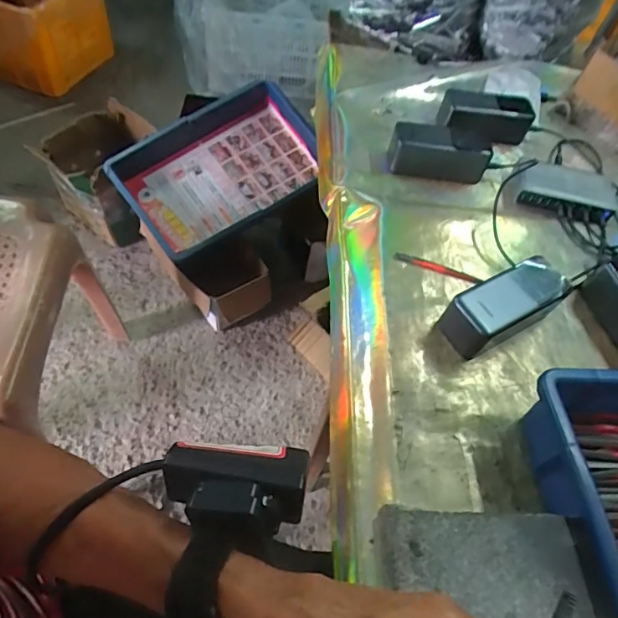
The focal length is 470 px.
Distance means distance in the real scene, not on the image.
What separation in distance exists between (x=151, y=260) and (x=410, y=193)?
0.70 metres

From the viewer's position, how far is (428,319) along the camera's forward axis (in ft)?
1.64

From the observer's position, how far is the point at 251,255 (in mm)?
1017

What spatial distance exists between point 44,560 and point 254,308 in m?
0.76

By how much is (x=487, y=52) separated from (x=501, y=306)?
560 mm

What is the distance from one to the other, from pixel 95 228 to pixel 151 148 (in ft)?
0.81

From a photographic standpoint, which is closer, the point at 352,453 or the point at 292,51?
the point at 352,453

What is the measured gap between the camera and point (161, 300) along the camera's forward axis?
42.84 inches

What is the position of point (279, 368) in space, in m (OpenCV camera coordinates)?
(-0.065, 0.130, 1.032)

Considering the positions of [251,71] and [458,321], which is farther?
[251,71]

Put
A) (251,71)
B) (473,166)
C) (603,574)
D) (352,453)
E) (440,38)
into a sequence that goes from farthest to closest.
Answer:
(251,71), (440,38), (473,166), (352,453), (603,574)

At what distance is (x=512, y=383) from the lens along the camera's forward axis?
1.545ft

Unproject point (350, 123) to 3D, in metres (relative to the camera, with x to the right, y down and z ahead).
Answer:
(0.061, -0.273, 0.697)

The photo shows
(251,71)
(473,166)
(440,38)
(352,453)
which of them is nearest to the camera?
(352,453)

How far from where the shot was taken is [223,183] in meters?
1.04

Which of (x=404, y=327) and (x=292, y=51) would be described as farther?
(x=292, y=51)

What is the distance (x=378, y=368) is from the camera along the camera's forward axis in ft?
1.51

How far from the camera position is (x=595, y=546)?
1.103 feet

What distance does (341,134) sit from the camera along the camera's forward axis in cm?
66.8

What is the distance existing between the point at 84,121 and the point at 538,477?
3.781ft

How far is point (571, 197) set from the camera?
0.62 m

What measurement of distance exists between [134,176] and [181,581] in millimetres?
999

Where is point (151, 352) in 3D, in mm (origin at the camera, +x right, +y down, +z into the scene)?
(-337, 92, 1016)
